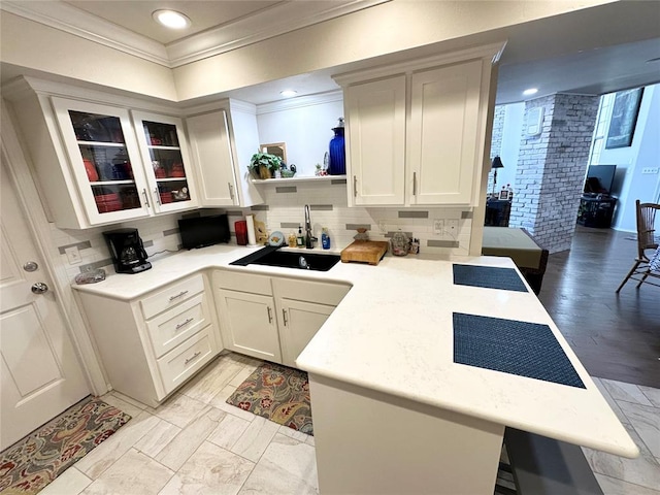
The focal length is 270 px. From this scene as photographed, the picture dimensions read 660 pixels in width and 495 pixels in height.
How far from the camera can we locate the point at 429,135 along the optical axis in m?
1.62

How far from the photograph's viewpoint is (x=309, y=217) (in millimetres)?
2418

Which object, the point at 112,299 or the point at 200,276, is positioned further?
the point at 200,276

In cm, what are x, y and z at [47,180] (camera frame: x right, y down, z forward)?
(-179, -42, 171)

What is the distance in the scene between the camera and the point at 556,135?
4.21m

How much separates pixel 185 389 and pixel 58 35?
7.82 ft

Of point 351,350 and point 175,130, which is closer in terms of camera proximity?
point 351,350

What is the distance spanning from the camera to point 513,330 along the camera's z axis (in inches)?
44.6

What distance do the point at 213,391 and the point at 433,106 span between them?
2.51 metres

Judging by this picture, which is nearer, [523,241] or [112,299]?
[112,299]

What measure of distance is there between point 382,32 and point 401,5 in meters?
0.14

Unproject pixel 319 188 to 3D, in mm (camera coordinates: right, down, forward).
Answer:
(-94, -515, 2332)

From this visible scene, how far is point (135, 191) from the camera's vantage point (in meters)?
2.02

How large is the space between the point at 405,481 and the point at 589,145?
5756 mm

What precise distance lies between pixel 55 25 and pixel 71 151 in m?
0.64

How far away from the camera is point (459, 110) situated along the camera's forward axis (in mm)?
1523

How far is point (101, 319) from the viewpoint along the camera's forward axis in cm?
190

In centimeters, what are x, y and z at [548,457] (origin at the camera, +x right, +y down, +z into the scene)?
(84, 80, 103)

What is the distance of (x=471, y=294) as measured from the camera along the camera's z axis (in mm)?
1456

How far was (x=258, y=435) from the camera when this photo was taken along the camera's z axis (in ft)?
5.67

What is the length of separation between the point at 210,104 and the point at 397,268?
1.97 meters

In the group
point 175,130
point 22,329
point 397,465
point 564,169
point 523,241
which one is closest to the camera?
point 397,465

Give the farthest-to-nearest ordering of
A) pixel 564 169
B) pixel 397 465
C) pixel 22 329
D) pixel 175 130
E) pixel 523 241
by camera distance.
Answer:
pixel 564 169 > pixel 523 241 > pixel 175 130 > pixel 22 329 > pixel 397 465
